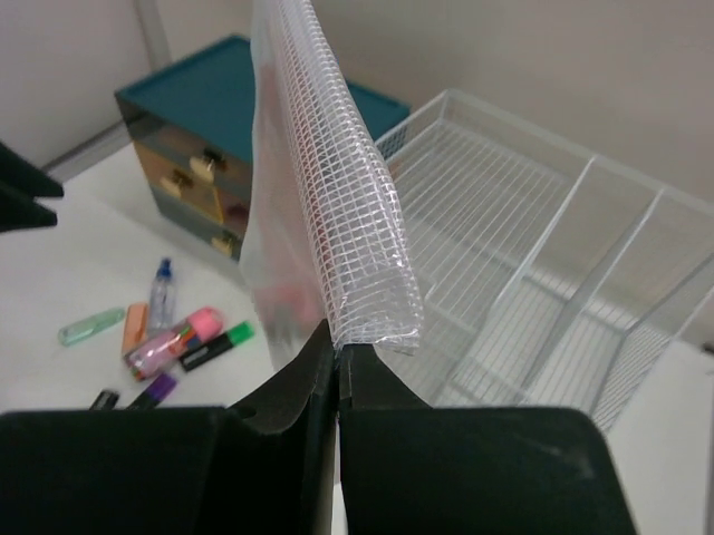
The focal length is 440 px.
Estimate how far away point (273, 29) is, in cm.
18.0
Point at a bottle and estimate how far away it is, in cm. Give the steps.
Pixel: (202, 326)
Edges: (131, 370), (219, 313)
Size in pixels = sqrt((219 - 131)^2 + (370 - 313)^2) = 105 px
Physical size: about 13.0 cm
Distance = focal length * physical size / size in pixels = 440 * 13.0 / 105 = 54.5 cm
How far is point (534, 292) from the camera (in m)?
0.72
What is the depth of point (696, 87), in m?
0.49
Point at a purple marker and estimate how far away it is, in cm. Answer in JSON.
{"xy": [160, 389], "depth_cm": 55.9}
